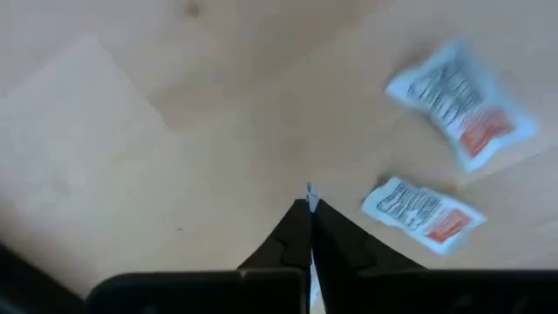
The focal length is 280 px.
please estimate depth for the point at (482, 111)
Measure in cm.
11.7 cm
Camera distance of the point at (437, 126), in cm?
11.9 cm
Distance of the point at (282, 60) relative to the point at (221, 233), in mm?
90 mm
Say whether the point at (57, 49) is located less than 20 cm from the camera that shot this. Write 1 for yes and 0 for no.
1
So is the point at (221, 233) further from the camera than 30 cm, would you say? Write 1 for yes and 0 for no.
0
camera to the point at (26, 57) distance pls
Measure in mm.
101 mm
